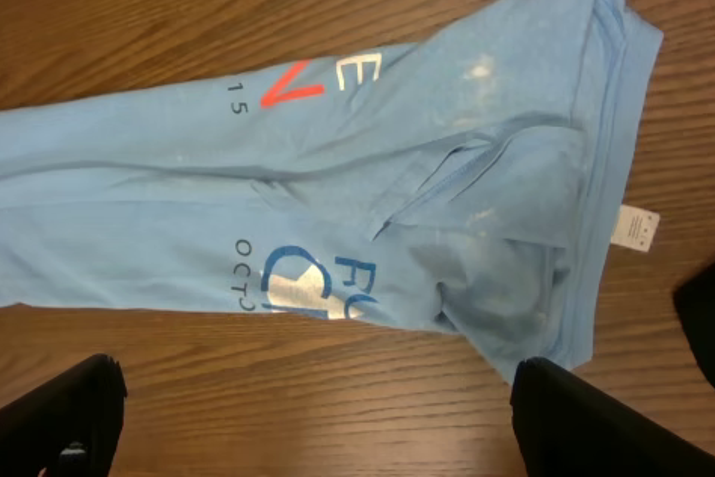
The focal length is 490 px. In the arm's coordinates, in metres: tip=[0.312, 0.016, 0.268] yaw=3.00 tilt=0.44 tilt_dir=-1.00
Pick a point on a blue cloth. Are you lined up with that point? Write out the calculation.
Blue cloth: pixel (379, 187)
Spot straight below the gripper: (430, 216)
Gap right in the image: about -0.039 m
Gap up in the image: about 0.020 m
Image right, in the arm's axes = (cos(yaw), sin(yaw)) = (cos(3.00), sin(3.00)) = (-0.990, 0.141)
Image up, in the arm's axes = (-sin(yaw), cos(yaw)) = (-0.141, -0.990)
Move = gap right * image right + gap up * image up = -0.039 * (-0.990, 0.141) + 0.020 * (-0.141, -0.990) = (0.036, -0.025) m
Goal = tip + move = (0.312, 0.016) + (0.036, -0.025) = (0.348, -0.009) m
Distance to move = sqrt(0.036^2 + (-0.025)^2) = 0.044 m
Lined up (within 0.02 m)? 0.044 >= 0.02, so no
